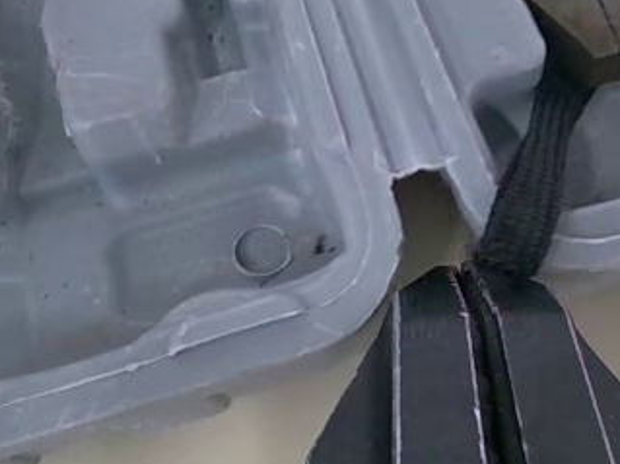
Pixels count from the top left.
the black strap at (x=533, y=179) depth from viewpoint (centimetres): 9.2
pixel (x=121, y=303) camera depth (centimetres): 10.6
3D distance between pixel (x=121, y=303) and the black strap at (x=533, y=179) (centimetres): 5.7
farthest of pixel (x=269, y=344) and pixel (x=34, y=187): pixel (x=34, y=187)
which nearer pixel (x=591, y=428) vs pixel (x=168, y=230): pixel (x=591, y=428)
